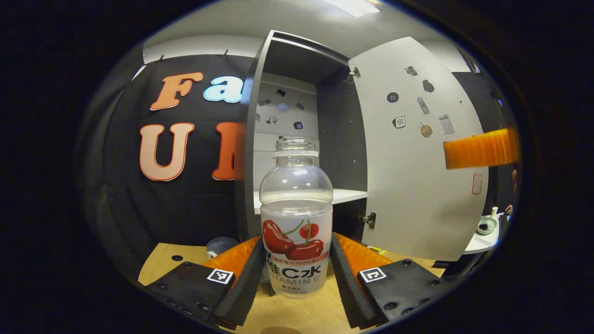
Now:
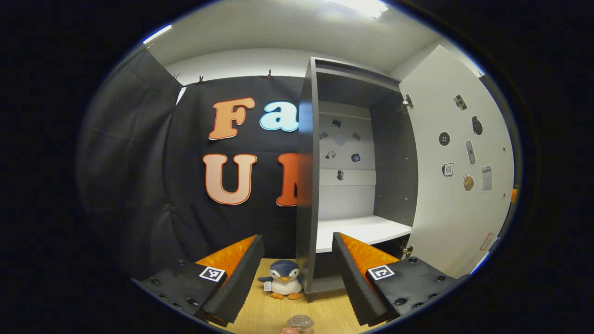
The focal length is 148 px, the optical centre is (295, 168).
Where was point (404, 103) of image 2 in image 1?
[351, 73]
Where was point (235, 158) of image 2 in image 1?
[172, 128]
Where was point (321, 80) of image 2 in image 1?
[272, 51]
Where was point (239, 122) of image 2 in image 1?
[183, 93]
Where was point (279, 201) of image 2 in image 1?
[215, 174]
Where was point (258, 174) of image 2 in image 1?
[194, 145]
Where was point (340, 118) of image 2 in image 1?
[285, 89]
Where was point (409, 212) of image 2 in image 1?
[361, 174]
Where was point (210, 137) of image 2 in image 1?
[152, 108]
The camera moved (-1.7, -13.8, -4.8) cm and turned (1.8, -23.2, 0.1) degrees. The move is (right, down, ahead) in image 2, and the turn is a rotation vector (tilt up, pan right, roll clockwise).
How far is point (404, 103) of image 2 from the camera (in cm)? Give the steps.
Same point in image 1: (351, 73)
Lens distortion: too large to triangulate
Depth by eye: about 37.2 cm
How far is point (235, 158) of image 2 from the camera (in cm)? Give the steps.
Same point in image 1: (172, 128)
Lens distortion: too large to triangulate
Depth by eye: about 75.8 cm
